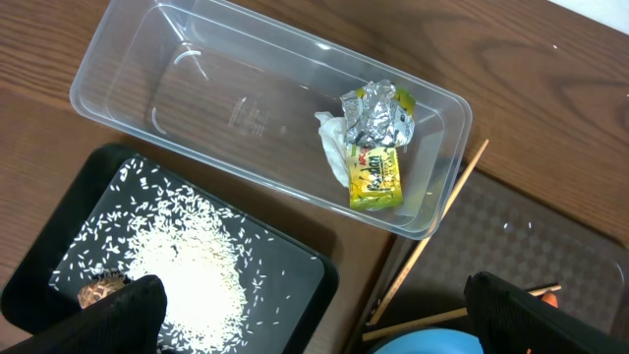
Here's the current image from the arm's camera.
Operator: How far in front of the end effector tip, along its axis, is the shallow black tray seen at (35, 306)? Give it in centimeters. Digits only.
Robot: 15.3
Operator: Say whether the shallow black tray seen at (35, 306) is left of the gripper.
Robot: Yes
